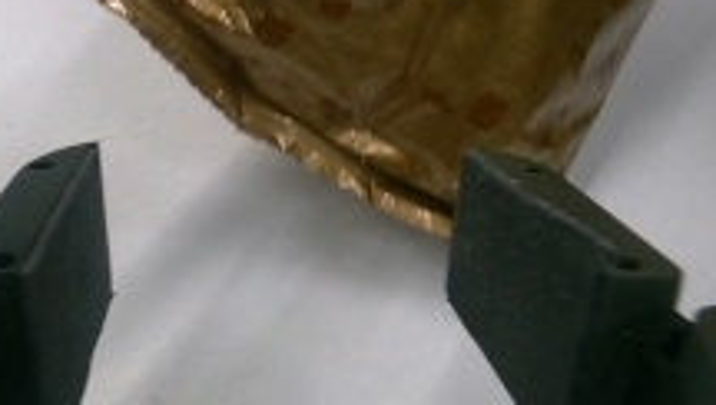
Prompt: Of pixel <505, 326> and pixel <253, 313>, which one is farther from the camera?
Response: Pixel <253, 313>.

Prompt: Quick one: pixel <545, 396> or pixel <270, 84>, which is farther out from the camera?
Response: Pixel <270, 84>.

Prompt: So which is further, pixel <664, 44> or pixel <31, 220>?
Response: Pixel <664, 44>.

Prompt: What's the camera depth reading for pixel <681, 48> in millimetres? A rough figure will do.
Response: 198 mm.

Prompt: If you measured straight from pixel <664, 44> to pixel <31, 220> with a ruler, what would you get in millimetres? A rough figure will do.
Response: 170 mm.

